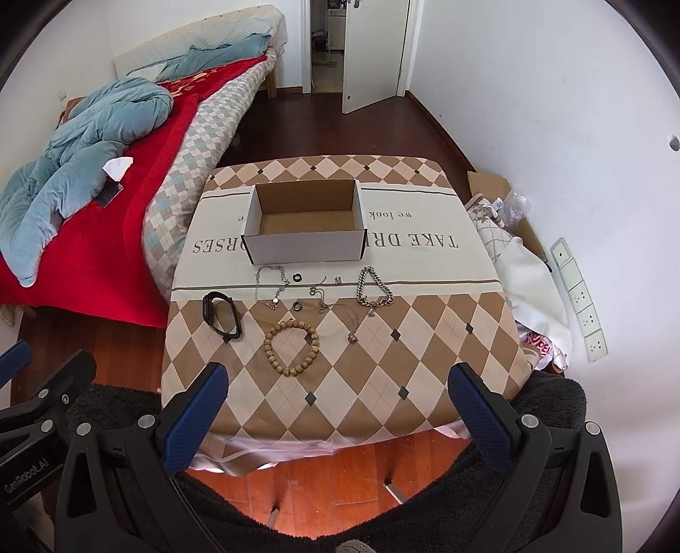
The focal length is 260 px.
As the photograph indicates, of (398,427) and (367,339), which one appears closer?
(398,427)

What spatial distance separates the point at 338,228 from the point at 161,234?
36.7cm

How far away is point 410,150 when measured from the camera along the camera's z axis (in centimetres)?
140.1

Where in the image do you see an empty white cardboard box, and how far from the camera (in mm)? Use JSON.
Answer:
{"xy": [304, 238], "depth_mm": 373}

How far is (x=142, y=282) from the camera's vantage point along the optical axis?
0.470 metres

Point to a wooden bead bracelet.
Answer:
(291, 347)

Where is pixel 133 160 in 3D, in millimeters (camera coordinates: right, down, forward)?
(-588, -371, 512)

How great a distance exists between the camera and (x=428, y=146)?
144.9cm

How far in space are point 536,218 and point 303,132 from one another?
1.416m

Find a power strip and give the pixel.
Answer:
(580, 300)

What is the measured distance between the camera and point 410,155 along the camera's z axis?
1.370m

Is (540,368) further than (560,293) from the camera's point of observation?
No

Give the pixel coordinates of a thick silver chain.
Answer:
(374, 287)

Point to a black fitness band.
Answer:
(221, 316)

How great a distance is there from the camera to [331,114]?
1.621 meters

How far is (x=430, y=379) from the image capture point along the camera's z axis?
1.088 feet

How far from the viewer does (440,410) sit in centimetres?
31.0

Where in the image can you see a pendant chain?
(352,337)

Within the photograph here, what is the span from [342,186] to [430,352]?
306 mm

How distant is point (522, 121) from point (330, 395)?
1.237m

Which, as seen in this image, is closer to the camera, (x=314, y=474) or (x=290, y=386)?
(x=290, y=386)

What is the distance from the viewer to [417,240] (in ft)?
1.473

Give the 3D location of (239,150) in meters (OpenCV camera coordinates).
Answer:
(-0.607, -0.849, 1.366)
